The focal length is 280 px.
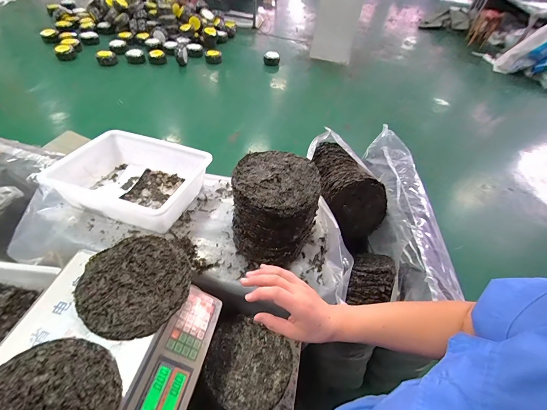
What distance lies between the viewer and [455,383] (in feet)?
0.839

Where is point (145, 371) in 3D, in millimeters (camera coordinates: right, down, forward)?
(-215, 278, 461)

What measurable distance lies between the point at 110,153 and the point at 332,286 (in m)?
0.808

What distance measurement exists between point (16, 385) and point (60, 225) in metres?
0.436

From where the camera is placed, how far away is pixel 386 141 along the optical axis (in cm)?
114.7

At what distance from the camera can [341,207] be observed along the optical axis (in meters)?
0.850

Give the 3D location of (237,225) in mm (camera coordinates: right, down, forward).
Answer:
(-90, 52, 691)

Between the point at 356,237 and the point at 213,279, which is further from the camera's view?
the point at 356,237

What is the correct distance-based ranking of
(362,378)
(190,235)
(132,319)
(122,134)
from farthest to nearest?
(362,378) > (122,134) > (190,235) > (132,319)

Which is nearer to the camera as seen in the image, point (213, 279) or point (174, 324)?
point (174, 324)

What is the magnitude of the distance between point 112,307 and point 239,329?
301mm

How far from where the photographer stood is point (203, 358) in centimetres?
53.5

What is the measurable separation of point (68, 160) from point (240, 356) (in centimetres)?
70.4

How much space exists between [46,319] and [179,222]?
0.353m

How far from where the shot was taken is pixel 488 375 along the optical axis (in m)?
0.239

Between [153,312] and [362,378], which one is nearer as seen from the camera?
[153,312]

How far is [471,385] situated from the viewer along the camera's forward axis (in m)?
0.244

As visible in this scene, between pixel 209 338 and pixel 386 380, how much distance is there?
1.014m

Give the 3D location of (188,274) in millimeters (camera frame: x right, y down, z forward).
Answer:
(-169, 138, 548)

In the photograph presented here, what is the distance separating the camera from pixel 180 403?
1.591 feet

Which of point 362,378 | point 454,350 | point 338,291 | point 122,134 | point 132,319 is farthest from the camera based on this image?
point 362,378

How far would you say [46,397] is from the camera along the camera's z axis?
398mm

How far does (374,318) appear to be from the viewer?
0.418m
